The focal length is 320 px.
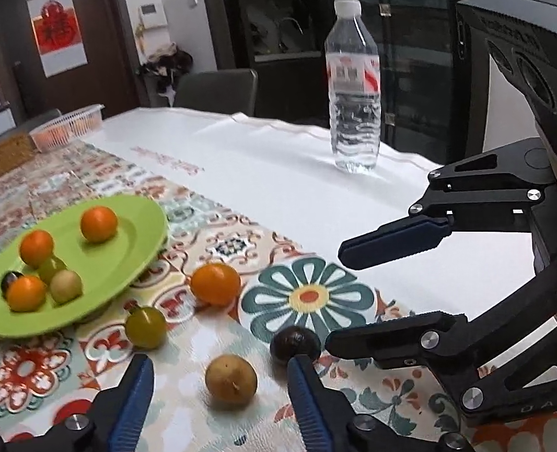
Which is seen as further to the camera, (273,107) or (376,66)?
(273,107)

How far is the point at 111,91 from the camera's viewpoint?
207.5 centimetres

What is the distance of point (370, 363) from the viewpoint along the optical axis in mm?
172

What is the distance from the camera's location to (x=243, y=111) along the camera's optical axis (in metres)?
0.735

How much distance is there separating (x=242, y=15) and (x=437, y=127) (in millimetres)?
1353

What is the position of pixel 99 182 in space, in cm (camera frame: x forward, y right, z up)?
(45.7, -28.2, 7.9)

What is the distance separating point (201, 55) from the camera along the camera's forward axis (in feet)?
6.298

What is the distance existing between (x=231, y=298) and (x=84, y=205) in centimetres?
25.2

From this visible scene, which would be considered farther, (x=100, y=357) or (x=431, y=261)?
(x=431, y=261)

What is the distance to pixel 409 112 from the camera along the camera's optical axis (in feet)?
4.177

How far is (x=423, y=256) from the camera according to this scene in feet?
0.853

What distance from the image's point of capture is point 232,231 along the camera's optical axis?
0.988ft

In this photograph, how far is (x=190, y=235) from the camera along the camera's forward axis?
30.0cm

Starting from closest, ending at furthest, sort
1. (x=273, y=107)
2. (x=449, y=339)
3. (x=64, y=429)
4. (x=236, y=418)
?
(x=64, y=429) → (x=449, y=339) → (x=236, y=418) → (x=273, y=107)

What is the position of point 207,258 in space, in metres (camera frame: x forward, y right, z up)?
(0.267, -0.060, -0.027)

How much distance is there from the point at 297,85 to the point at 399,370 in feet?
8.221

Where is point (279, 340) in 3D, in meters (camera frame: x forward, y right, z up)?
(0.168, 0.002, -0.062)

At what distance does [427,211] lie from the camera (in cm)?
14.2

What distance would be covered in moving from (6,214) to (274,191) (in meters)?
0.476

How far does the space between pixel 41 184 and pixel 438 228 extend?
26.67 inches

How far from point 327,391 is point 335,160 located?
14.32 inches

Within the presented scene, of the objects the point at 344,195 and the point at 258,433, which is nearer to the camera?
the point at 258,433

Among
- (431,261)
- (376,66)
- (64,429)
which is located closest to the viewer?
(64,429)
